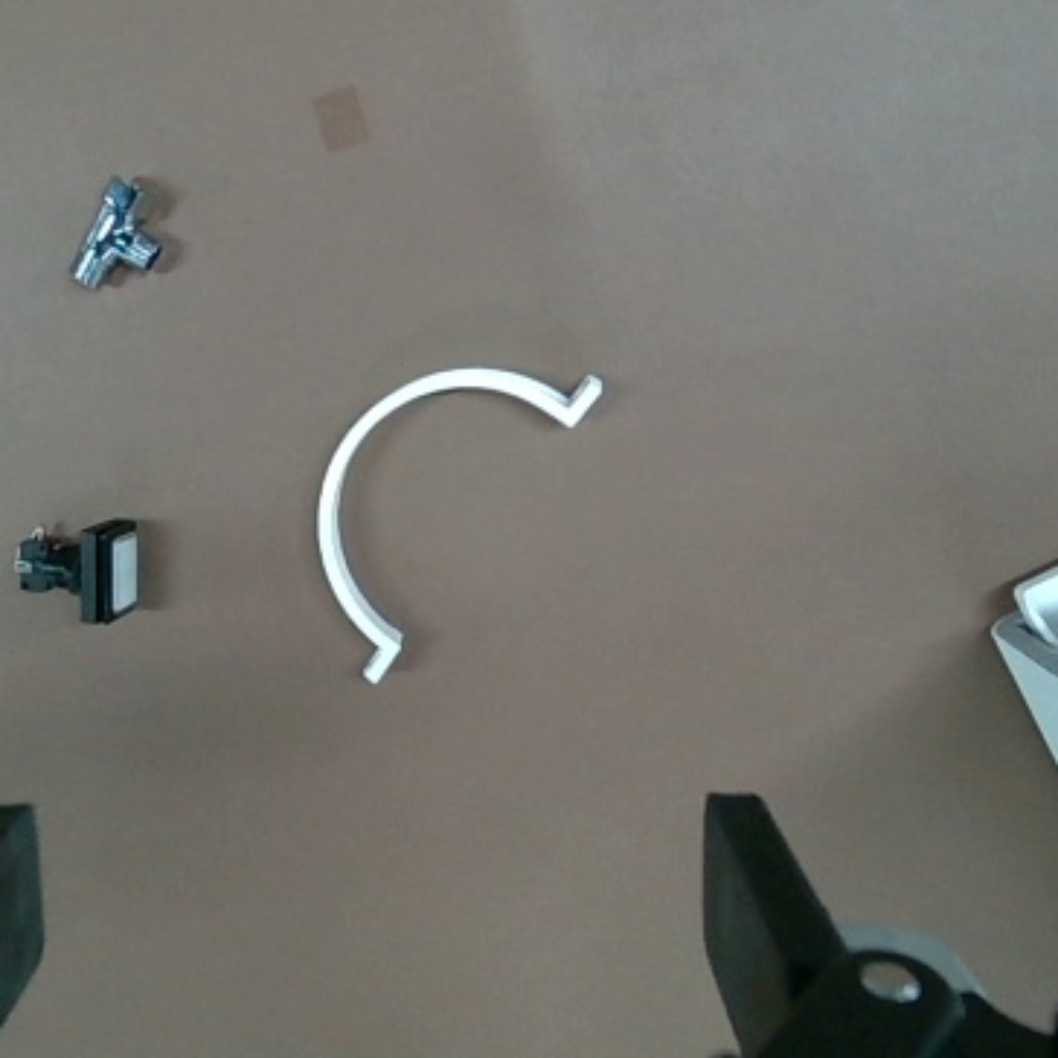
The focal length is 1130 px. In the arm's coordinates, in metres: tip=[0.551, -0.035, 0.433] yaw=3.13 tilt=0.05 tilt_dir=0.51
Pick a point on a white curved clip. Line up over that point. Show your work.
White curved clip: at (492, 382)
Going straight down, the gripper lands at: (467, 419)
Error right in the picture ≈ 0.014 m
Error up in the picture ≈ 0.020 m
Picture right, in the arm's axes = (cos(yaw), sin(yaw)) = (cos(3.13), sin(3.13)) = (-1.000, 0.012)
Picture up, in the arm's axes = (-sin(yaw), cos(yaw)) = (-0.012, -1.000)
Move = error right × picture right + error up × picture up = 0.014 × (-1.000, 0.012) + 0.020 × (-0.012, -1.000) = (-0.014, -0.020) m
Target = tip + move = (0.551, -0.035) + (-0.014, -0.020) = (0.537, -0.055) m
Length of the move = √((-0.014)² + (-0.020)²) = 0.024 m
Lined up before the move (within 0.02 m)? 0.024 ≥ 0.02, so no
